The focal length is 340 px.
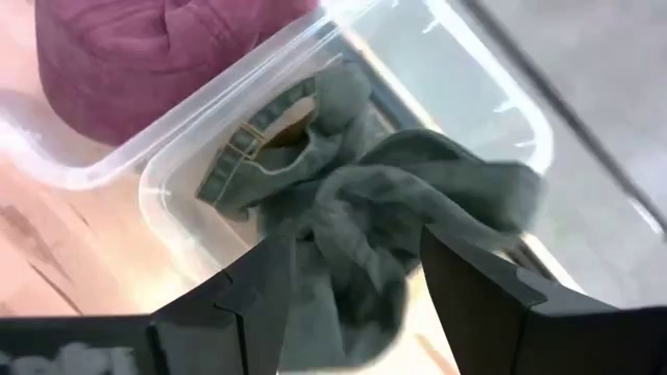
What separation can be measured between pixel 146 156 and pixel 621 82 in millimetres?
2033

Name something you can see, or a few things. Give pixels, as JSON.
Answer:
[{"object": "dark grey hat", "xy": [396, 198]}]

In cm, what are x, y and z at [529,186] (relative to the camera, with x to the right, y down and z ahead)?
(10.3, 0.1, 17.6)

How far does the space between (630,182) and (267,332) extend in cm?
199.1

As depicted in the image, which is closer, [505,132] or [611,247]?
[505,132]

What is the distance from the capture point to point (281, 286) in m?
0.088

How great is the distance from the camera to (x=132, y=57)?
0.207 m

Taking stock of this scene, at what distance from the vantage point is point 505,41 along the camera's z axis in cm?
147.6

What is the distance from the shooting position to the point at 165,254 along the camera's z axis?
32.7 cm

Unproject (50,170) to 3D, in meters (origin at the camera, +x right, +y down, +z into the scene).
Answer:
(-0.153, -0.008, 0.183)

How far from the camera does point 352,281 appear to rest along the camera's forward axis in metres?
0.181

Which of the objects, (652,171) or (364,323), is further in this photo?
(652,171)

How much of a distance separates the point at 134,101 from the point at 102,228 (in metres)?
0.155

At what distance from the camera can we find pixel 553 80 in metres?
1.499

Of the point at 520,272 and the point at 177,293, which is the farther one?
the point at 177,293

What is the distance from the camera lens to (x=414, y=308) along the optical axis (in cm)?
37.1

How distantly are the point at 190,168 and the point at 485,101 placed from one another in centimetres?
23.1

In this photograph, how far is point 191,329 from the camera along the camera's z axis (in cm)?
4.3
